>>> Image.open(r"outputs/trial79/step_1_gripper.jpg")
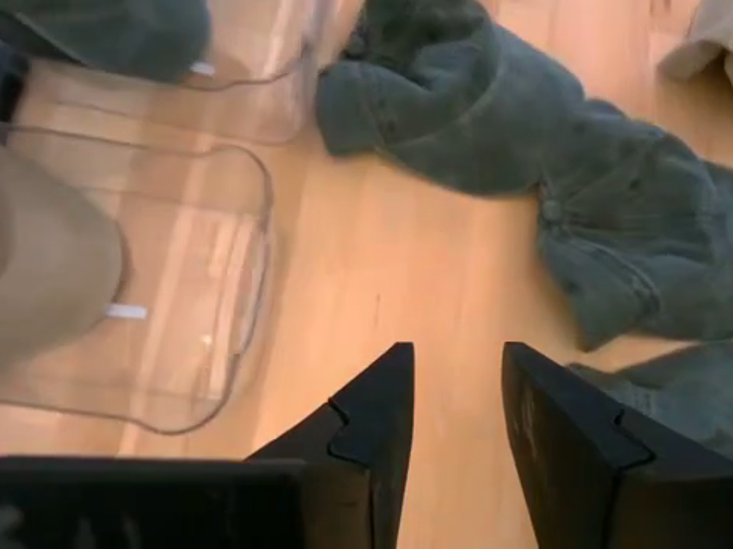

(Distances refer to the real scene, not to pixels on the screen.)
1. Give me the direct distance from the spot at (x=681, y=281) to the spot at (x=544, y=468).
34.4cm
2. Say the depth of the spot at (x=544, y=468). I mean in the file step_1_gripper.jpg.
7.3cm
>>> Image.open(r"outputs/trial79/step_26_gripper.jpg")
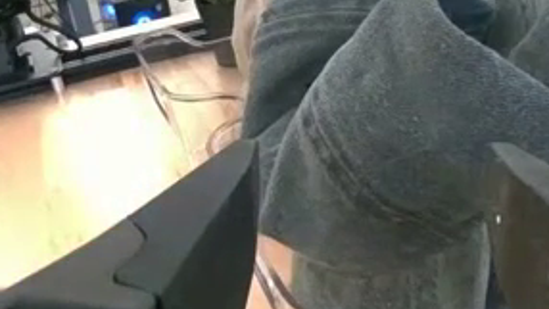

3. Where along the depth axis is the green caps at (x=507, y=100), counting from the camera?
15.3cm
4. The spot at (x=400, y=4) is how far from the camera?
16.4cm
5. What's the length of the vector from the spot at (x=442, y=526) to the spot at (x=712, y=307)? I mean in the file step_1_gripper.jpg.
27.0cm
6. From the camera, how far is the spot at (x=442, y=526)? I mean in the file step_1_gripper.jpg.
36.2cm
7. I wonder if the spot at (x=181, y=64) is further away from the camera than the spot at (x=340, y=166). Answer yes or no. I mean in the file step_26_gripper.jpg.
yes
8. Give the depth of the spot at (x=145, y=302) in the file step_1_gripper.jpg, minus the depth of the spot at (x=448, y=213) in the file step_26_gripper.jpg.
22.6cm
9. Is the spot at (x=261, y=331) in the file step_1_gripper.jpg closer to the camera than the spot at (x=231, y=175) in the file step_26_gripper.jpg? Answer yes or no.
no
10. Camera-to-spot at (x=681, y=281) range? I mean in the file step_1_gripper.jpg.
34.7cm
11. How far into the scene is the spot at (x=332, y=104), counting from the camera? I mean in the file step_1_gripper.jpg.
37.3cm
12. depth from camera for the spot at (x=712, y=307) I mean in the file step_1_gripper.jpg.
36.5cm
